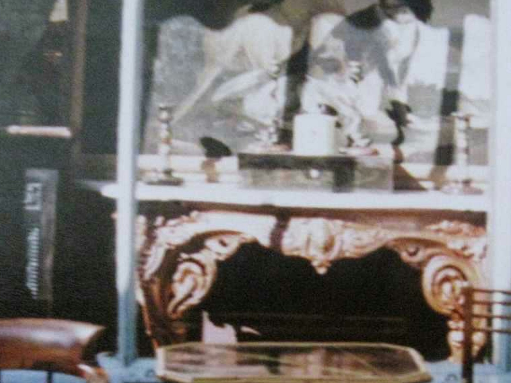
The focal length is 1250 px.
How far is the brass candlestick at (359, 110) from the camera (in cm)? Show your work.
Endpoints: (360, 61), (355, 149)
Actual size ≈ 35.3 cm
Apparent size = √((360 − 355)² + (149 − 61)²) = 88 px
Distance = focal length × actual size / apparent size = 1250 × 35.3 / 88 = 501.4 cm
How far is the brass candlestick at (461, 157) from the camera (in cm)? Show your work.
Endpoints: (452, 114), (463, 193)
Actual size ≈ 30.4 cm
Apparent size = √((463 − 452)² + (193 − 114)²) = 80 px
Distance = focal length × actual size / apparent size = 1250 × 30.4 / 80 = 475.0 cm
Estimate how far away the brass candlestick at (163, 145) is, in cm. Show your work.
Endpoints: (172, 106), (158, 184)
Actual size ≈ 29.1 cm
Apparent size = √((172 − 158)² + (184 − 106)²) = 79 px
Distance = focal length × actual size / apparent size = 1250 × 29.1 / 79 = 460.4 cm
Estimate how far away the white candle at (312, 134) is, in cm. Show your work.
Endpoints: (292, 134), (338, 134)
Actual size ≈ 17.6 cm
Apparent size = 338 − 292 = 46 px
Distance = focal length × actual size / apparent size = 1250 × 17.6 / 46 = 478.3 cm
